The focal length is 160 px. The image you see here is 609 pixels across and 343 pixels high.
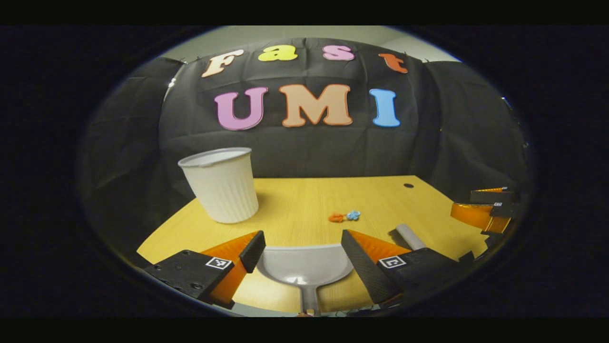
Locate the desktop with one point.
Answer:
(295, 200)

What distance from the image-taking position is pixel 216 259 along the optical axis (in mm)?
69

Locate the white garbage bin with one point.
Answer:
[221,186]

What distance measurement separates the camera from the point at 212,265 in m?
0.06

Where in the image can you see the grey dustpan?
[307,264]

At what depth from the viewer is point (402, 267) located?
0.181 feet

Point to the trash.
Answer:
(335, 217)
